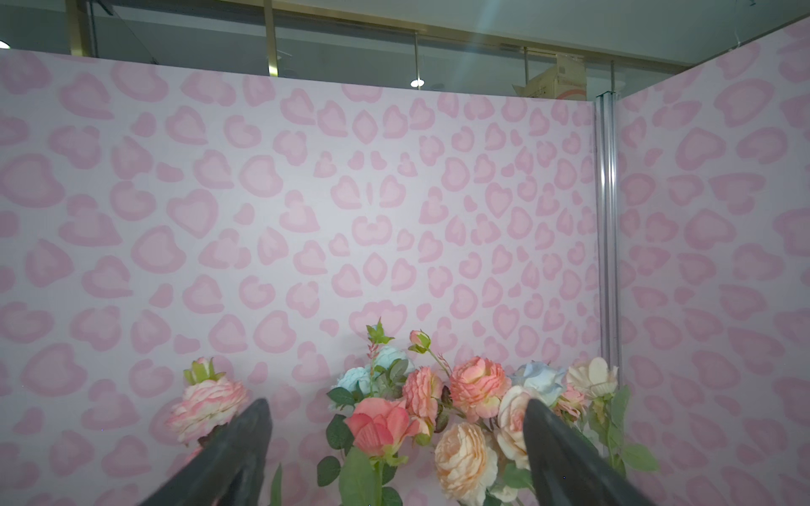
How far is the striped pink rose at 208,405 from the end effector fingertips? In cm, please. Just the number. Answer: 29.8
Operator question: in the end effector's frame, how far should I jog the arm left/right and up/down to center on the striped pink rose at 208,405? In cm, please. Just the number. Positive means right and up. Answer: (-19.3, -18.0)
